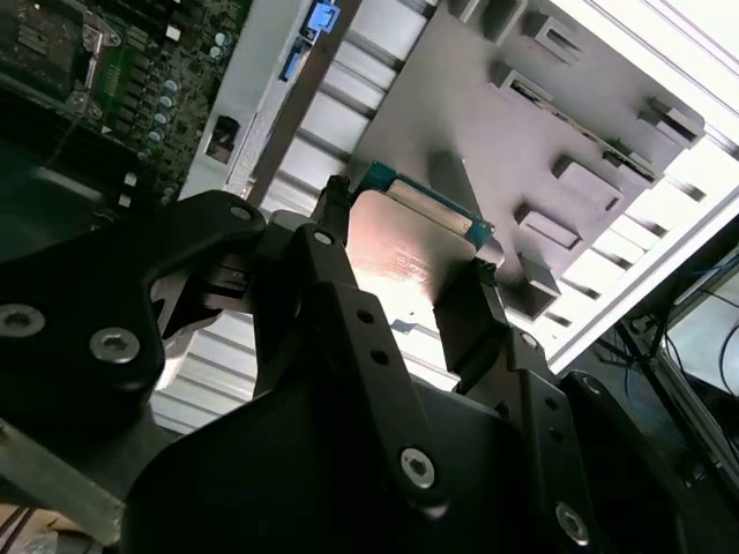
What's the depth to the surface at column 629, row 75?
12.6 in from the camera.
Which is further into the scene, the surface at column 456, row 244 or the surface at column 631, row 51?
It would be the surface at column 631, row 51.
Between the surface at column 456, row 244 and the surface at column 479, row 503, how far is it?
Straight line: 3.4 in.
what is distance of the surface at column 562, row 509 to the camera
Approximately 2.7 in.
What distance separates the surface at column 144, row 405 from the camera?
Maybe 2.6 in.
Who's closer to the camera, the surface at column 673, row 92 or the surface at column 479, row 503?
The nearer one is the surface at column 479, row 503.
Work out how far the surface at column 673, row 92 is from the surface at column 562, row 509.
My estimate is 14.4 in.
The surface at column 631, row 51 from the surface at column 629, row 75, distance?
They're about 0.6 in apart.
